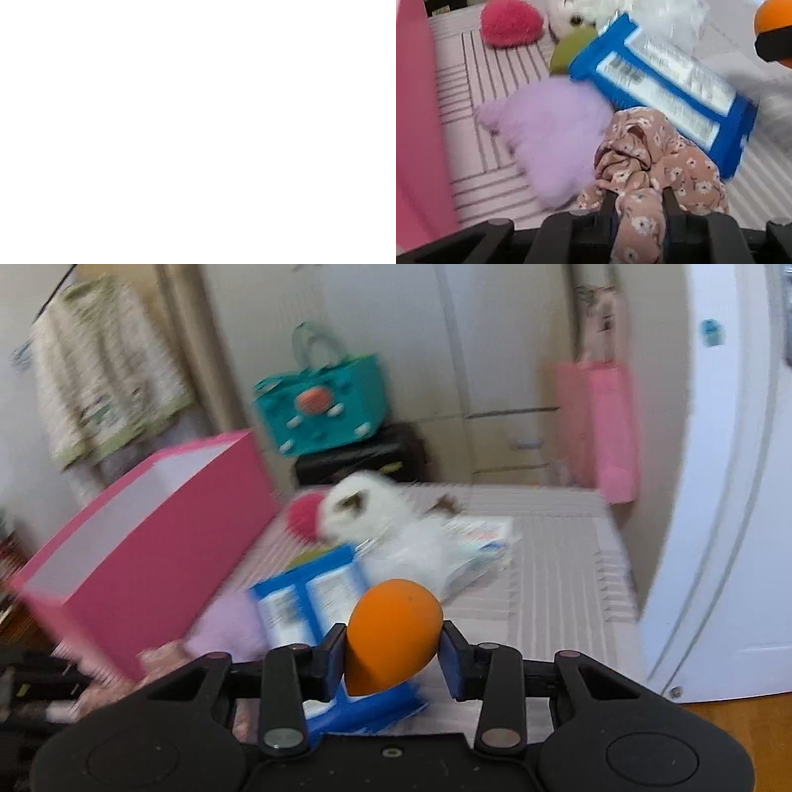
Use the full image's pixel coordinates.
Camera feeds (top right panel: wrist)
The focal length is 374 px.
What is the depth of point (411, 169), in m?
0.134
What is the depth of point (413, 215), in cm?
12.2
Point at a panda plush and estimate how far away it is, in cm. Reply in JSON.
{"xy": [583, 0], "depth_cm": 30.4}
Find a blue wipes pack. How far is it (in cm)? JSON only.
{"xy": [662, 80], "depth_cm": 26.2}
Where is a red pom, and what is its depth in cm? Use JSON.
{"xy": [508, 27], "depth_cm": 32.1}
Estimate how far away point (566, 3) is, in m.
0.306
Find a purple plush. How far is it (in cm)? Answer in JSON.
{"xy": [558, 129], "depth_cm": 21.8}
